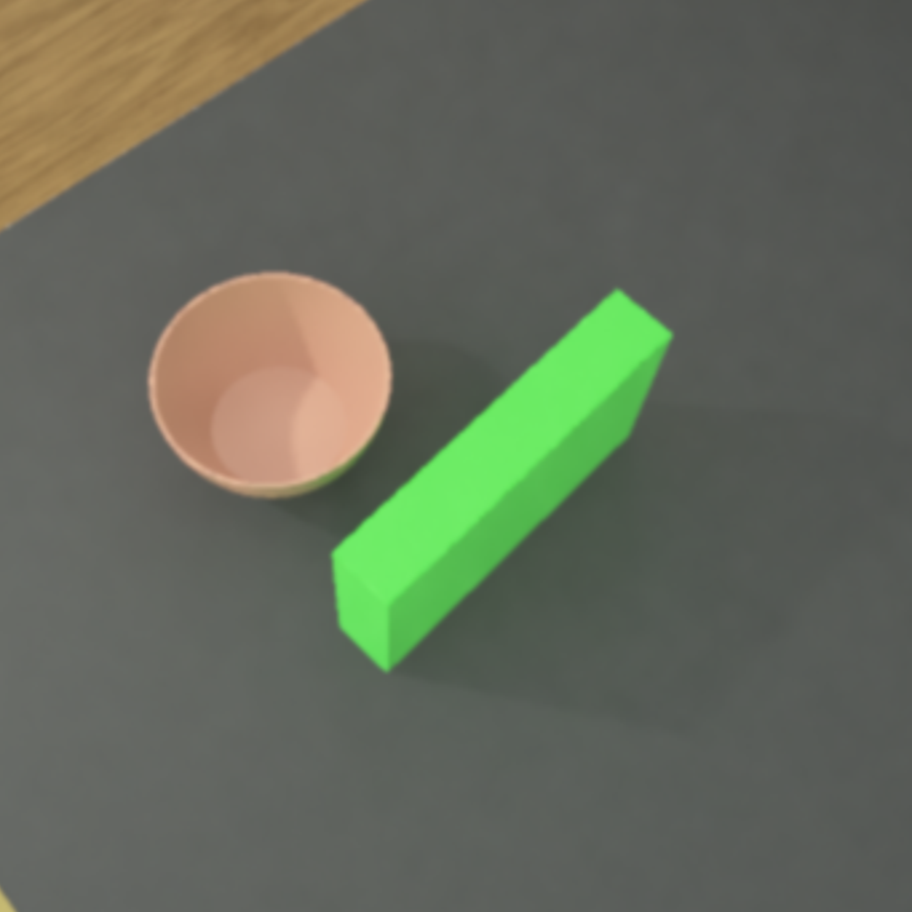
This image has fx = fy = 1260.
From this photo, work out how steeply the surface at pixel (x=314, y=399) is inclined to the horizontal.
0 deg
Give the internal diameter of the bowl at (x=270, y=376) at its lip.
4.0 in
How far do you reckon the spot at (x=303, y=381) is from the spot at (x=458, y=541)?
6.3 in
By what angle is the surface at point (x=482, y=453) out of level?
0 deg
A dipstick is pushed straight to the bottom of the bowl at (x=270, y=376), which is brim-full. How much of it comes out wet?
2.0 in
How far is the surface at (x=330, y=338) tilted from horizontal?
67 deg
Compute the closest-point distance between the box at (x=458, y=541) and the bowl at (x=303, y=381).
1.5 in
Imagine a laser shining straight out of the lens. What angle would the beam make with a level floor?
66 deg
